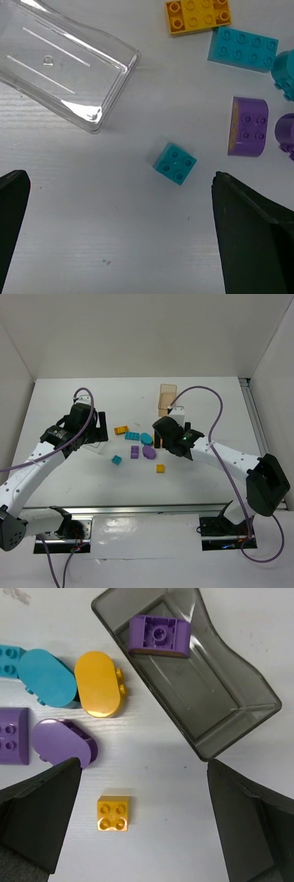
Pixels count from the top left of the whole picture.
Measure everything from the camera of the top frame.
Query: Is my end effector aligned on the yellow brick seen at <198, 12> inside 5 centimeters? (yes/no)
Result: no
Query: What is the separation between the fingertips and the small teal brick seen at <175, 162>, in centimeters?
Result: around 18.2 centimeters
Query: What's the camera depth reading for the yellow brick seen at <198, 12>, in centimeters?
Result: around 31.5 centimeters
